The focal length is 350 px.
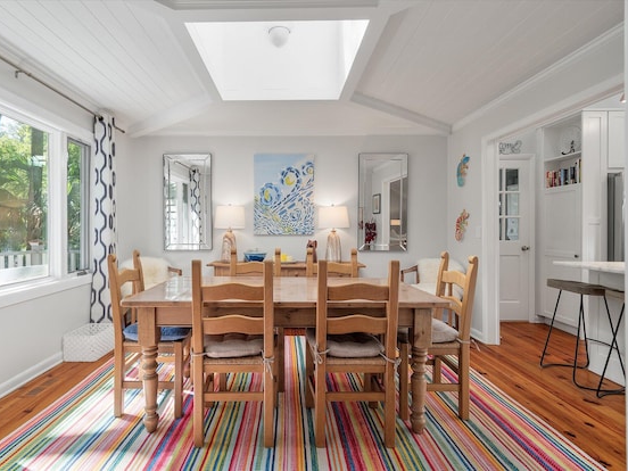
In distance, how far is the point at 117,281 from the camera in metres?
2.05

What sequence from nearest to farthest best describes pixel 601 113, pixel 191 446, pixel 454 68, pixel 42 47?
pixel 191 446 < pixel 42 47 < pixel 454 68 < pixel 601 113

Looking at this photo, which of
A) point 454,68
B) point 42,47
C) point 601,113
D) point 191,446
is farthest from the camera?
point 601,113

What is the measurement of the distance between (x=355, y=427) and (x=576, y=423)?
4.43 feet

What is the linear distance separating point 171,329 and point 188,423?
57cm

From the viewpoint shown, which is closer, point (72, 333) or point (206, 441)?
point (206, 441)

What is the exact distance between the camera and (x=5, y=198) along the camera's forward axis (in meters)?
2.52

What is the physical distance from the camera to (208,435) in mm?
1939

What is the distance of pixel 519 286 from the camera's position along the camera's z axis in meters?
4.38

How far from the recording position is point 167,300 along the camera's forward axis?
1853 mm

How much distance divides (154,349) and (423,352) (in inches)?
59.7

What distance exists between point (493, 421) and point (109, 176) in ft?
12.6

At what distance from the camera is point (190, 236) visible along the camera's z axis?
4.23m

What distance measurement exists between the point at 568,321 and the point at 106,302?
491 cm

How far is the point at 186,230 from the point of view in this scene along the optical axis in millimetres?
4231

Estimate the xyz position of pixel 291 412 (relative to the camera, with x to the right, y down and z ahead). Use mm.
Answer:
(-143, 1114, 2176)

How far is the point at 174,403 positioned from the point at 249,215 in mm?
2548

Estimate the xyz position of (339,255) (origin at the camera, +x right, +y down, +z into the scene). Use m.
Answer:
(0.31, 0.24, 4.23)

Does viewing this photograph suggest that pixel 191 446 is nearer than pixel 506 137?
Yes

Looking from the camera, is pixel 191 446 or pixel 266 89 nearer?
pixel 191 446

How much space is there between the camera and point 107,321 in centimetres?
341

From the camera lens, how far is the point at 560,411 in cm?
232

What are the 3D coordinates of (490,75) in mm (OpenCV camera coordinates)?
(1477, -1341, 2968)
